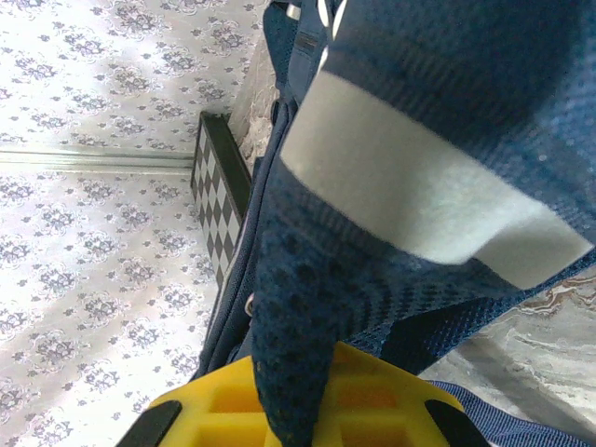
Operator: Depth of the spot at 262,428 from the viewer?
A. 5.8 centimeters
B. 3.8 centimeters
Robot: A. 5.8 centimeters
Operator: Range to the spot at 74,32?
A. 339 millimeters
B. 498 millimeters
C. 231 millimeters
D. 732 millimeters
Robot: B. 498 millimeters
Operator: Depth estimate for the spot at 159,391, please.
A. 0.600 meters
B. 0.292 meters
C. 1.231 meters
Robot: A. 0.600 meters
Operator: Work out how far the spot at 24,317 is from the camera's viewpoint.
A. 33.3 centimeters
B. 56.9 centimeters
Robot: B. 56.9 centimeters
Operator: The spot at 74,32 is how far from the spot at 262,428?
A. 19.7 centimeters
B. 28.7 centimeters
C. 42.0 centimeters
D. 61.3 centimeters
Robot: D. 61.3 centimeters
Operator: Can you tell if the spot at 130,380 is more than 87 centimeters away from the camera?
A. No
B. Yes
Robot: A. No
